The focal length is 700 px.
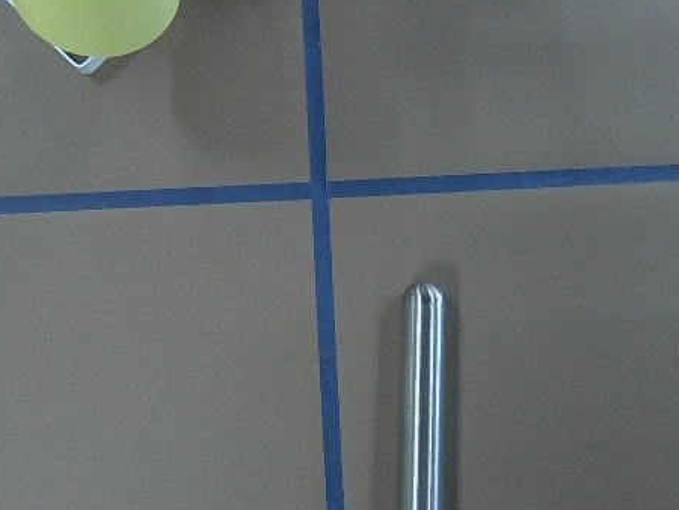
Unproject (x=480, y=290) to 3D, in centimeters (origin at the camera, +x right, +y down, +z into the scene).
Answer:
(8.0, 2.0, 40.1)

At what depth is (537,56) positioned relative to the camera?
0.407 meters

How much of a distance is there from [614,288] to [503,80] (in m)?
0.135

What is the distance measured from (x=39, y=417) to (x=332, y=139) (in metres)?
0.227

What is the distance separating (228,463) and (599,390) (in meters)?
0.214

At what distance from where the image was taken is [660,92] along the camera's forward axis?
0.409 meters

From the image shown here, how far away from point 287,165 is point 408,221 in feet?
0.248

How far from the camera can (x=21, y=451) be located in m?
0.386

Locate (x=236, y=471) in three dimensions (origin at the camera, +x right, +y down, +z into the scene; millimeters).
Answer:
(-58, 122, 391)

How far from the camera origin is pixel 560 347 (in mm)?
402

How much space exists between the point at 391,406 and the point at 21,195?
0.786 feet

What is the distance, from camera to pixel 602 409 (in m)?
0.402

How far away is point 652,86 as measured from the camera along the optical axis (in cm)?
40.9

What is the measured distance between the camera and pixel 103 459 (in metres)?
0.388

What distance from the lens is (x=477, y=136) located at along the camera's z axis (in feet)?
1.324

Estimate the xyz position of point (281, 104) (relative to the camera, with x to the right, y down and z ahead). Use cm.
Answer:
(-3.3, -8.5, 39.9)

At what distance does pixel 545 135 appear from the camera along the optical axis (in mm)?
405

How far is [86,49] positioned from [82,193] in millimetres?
108
